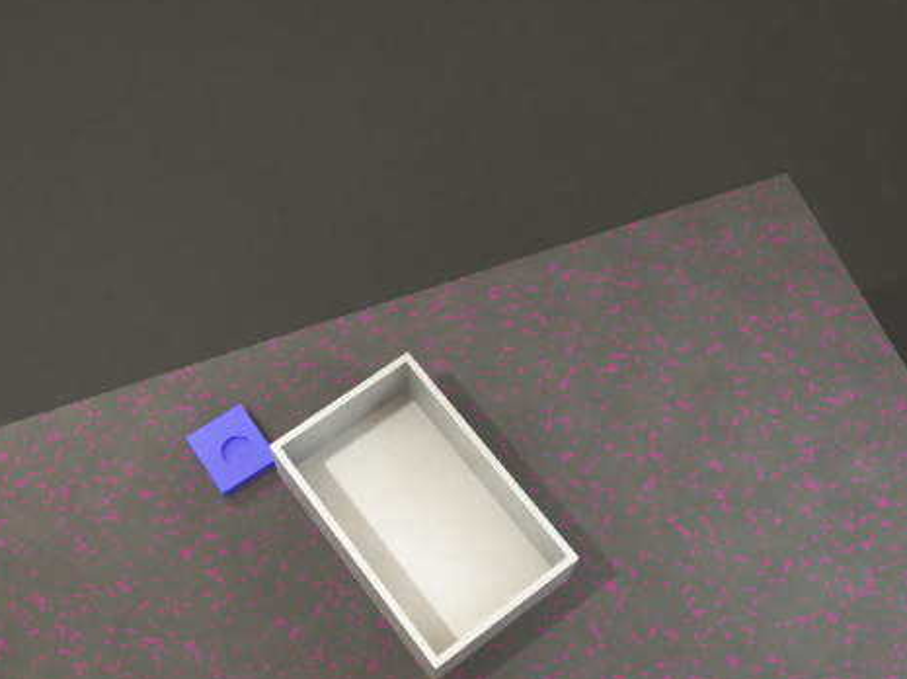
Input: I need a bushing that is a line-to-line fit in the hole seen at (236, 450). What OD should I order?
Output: 4 cm.
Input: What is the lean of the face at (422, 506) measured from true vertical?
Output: 90°.
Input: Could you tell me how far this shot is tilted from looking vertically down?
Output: 26°.
